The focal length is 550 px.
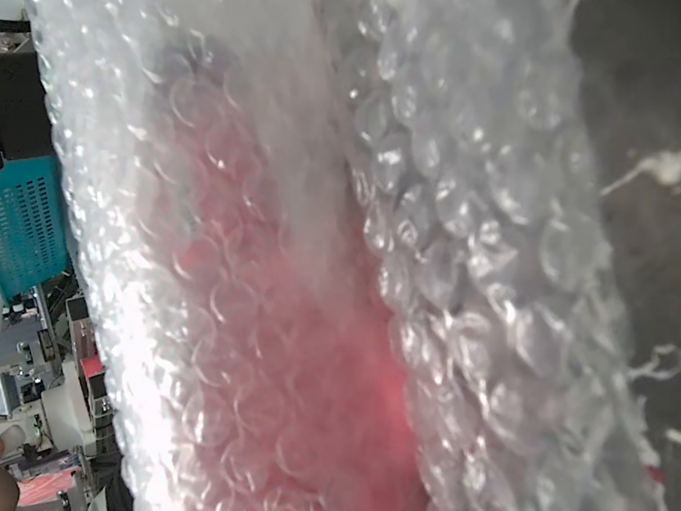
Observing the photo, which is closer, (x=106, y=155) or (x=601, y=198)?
(x=601, y=198)

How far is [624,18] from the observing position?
71mm

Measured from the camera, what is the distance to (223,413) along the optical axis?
10.8 centimetres

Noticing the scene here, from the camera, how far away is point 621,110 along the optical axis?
74 mm

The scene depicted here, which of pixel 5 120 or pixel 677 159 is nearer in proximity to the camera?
pixel 677 159

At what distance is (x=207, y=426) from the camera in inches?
4.26

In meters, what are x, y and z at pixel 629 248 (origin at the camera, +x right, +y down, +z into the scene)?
(0.039, -0.001, 0.076)

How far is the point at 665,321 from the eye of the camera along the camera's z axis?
0.07m

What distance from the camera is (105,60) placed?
12.0cm

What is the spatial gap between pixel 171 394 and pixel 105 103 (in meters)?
0.06

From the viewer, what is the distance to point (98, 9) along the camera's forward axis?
121 mm

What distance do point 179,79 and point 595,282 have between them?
85mm

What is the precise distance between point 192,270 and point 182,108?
1.21 inches

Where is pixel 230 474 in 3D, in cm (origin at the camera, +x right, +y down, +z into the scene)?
(-2.2, 4.1, 10.6)

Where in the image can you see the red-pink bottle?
(295, 443)

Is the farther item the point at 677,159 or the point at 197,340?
the point at 197,340

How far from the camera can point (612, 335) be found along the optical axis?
8.0cm
